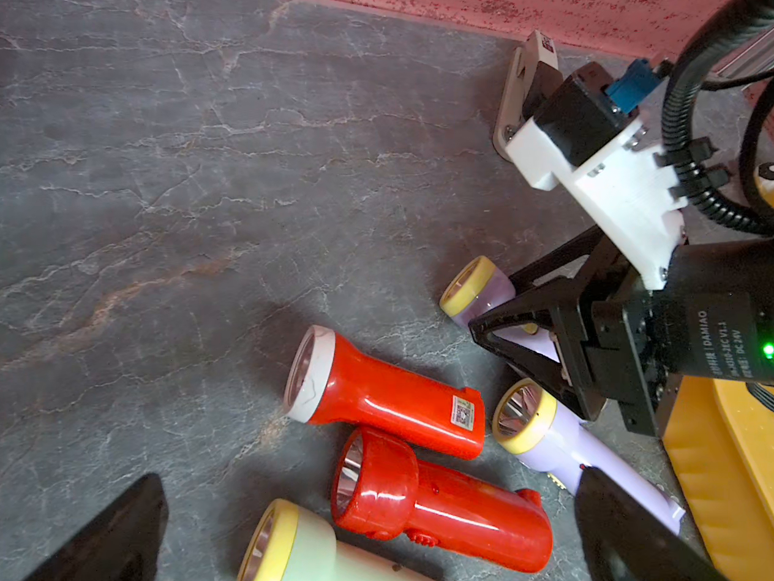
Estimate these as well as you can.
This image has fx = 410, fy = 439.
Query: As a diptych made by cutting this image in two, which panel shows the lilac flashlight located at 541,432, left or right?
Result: Right
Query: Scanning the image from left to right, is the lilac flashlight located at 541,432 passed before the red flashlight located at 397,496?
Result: No
